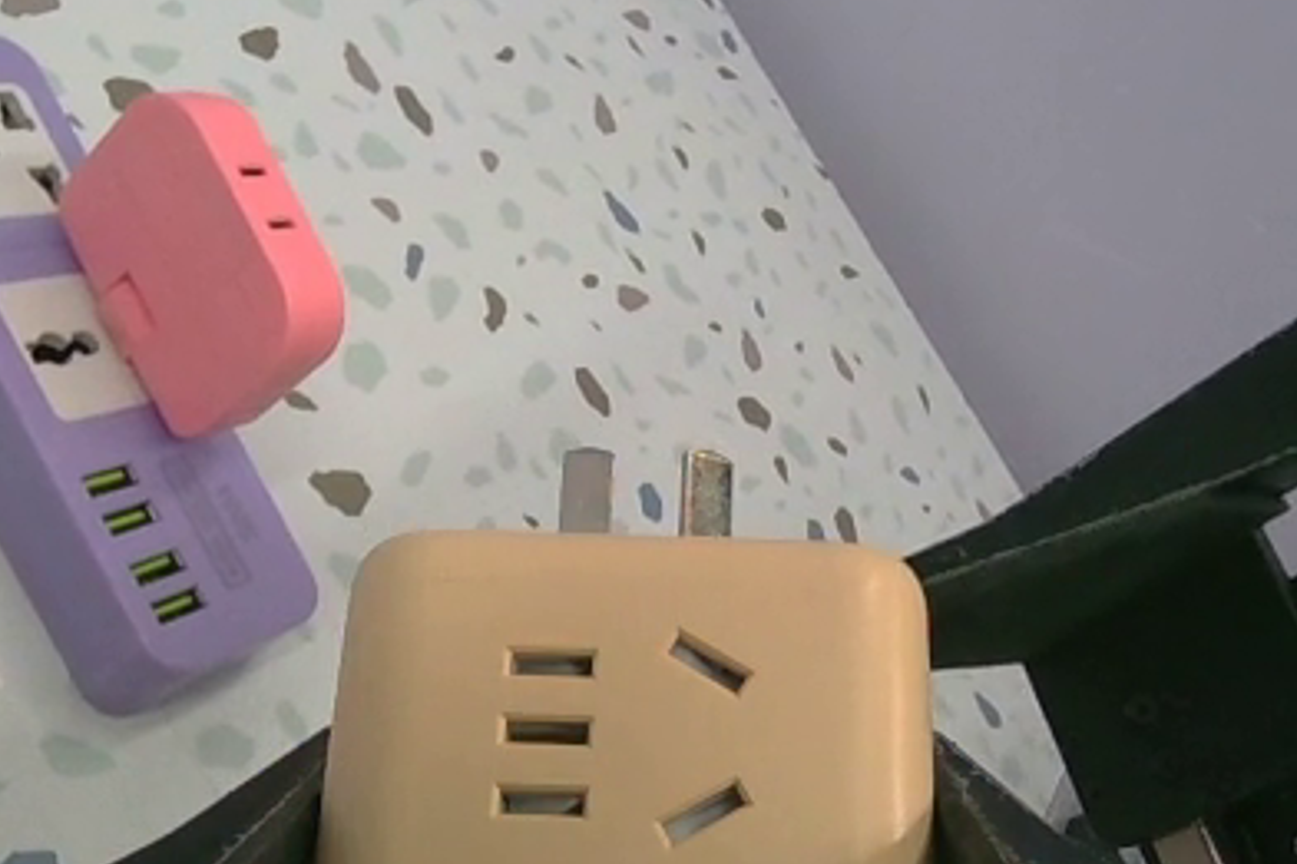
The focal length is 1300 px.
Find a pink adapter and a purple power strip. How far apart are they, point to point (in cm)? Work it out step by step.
Pink adapter: pixel (206, 266), depth ≈ 27.1 cm
Purple power strip: pixel (34, 365), depth ≈ 27.8 cm
Offset across the image ≈ 4.5 cm
Depth offset = 27.8 - 27.1 = 0.7 cm
Straight-line distance = sqrt(offset across the image^2 + depth offset^2) = sqrt(4.5^2 + 0.7^2) = 4.6 cm
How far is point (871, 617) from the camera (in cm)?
12.1
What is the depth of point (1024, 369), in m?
0.73
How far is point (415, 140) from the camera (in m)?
0.46
